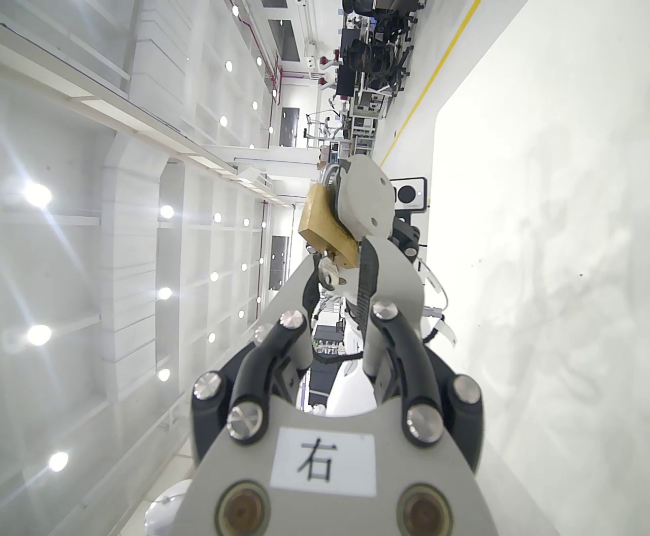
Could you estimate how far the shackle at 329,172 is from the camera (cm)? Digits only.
16.8

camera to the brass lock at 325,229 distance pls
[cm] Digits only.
15.5

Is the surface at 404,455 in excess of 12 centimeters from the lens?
no

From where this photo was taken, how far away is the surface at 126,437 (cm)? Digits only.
355.3

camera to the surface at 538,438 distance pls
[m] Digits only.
0.247

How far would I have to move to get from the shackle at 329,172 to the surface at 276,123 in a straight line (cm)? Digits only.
785.8

